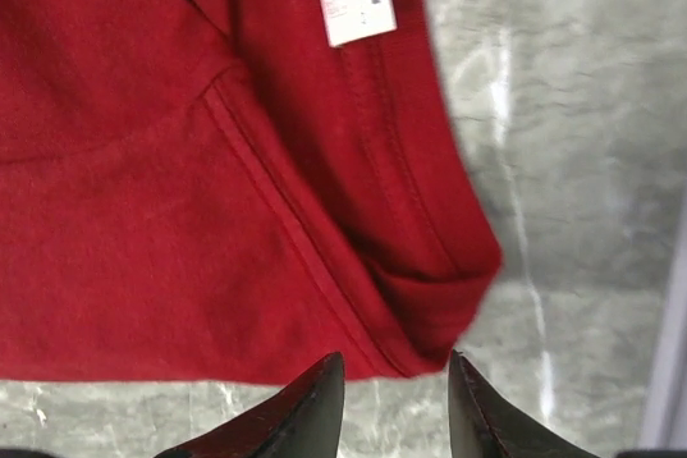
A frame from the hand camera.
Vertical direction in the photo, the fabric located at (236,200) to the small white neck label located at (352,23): up.
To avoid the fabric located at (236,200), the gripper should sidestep right.
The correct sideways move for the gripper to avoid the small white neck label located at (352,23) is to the right.
